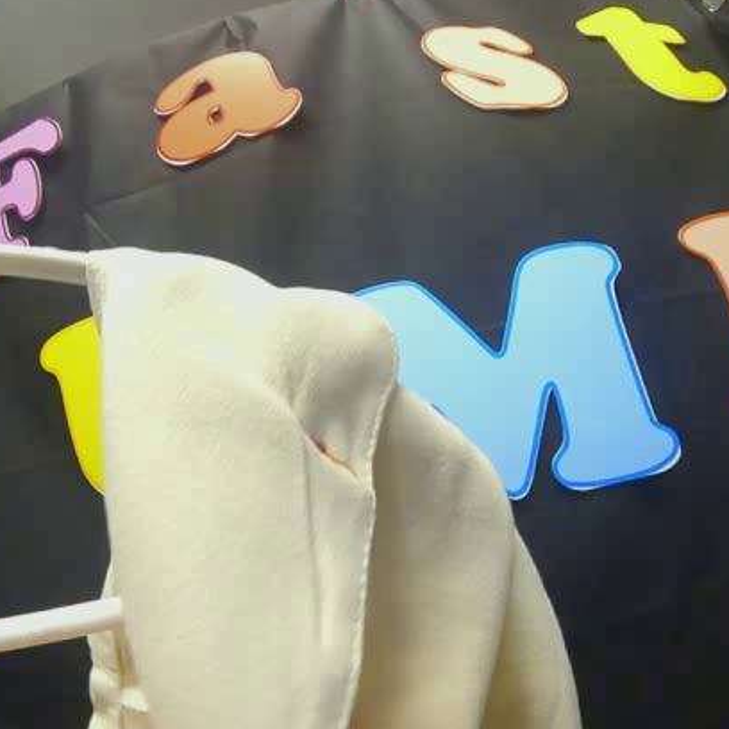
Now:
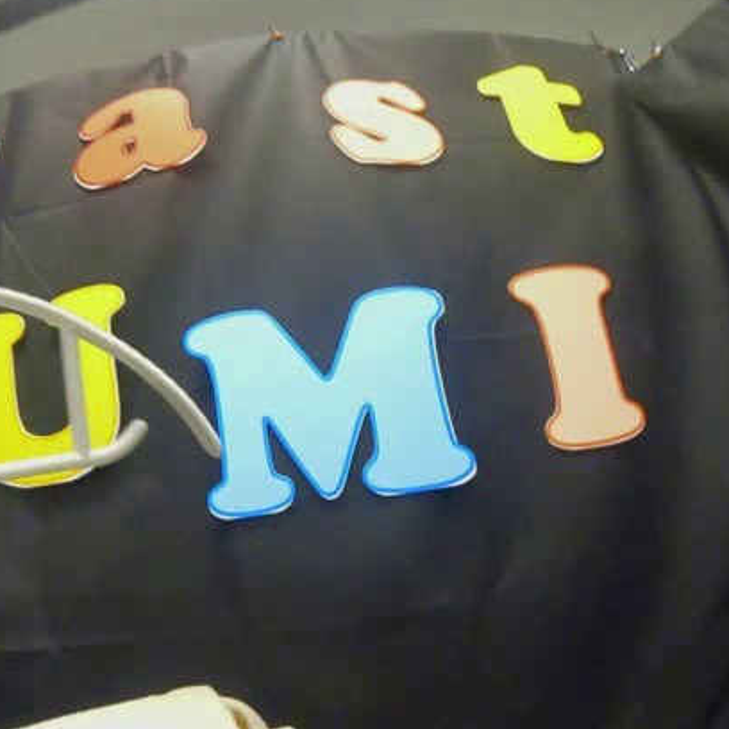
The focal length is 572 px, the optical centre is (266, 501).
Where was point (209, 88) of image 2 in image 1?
[289, 48]
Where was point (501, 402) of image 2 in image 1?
[693, 370]
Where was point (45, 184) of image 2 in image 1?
[127, 168]
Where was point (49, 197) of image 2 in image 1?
[133, 180]
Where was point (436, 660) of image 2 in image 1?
[636, 673]
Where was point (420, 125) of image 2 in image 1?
[534, 68]
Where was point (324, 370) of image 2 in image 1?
[493, 345]
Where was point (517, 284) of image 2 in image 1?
[687, 234]
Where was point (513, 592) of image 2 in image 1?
[717, 591]
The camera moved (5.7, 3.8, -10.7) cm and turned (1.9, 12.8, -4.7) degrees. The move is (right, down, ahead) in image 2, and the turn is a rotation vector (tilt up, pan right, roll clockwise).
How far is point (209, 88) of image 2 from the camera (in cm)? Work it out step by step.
Same point in image 1: (289, 48)
Lens distortion: too large to triangulate
Depth ≈ 71.7 cm
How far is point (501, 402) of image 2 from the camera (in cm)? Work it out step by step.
Same point in image 1: (693, 370)
Lens distortion: too large to triangulate
Depth ≈ 70.6 cm
